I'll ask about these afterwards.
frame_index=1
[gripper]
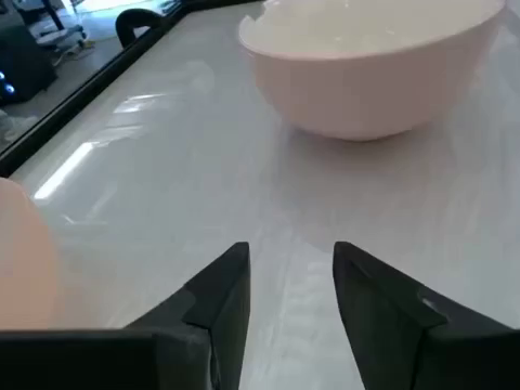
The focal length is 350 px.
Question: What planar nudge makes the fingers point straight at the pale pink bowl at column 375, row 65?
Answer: 6 centimetres right, then 6 centimetres up.

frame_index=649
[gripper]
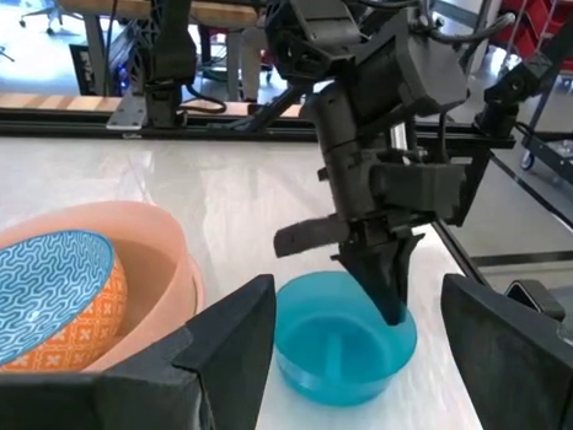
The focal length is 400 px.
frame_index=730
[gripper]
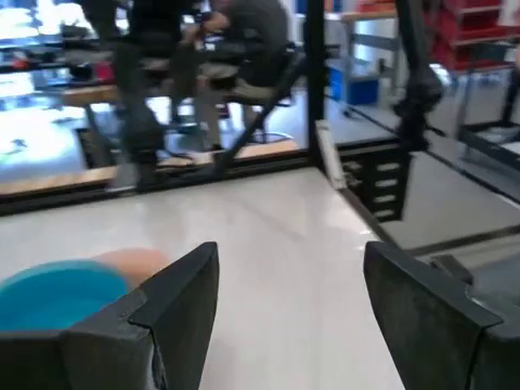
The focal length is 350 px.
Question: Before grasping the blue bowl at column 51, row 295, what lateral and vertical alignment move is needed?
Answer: 21 centimetres left, then 15 centimetres down.

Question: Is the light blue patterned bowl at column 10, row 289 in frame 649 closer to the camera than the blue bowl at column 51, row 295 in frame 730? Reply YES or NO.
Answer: YES.

